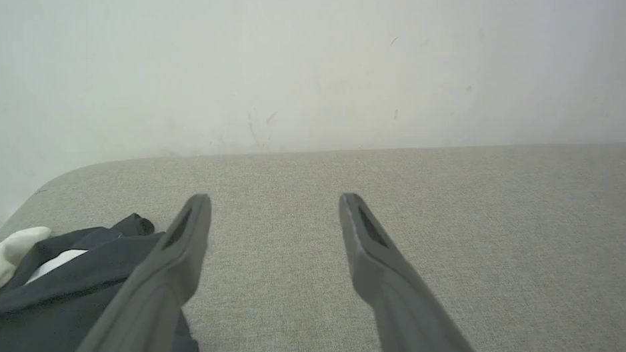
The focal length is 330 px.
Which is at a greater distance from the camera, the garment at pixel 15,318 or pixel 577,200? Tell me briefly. Pixel 577,200 is further away.
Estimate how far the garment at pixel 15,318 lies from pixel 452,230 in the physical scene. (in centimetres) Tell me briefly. 34.0 cm
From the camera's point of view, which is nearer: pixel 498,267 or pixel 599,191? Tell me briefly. Should be pixel 498,267.
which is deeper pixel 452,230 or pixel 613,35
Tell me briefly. Pixel 613,35.
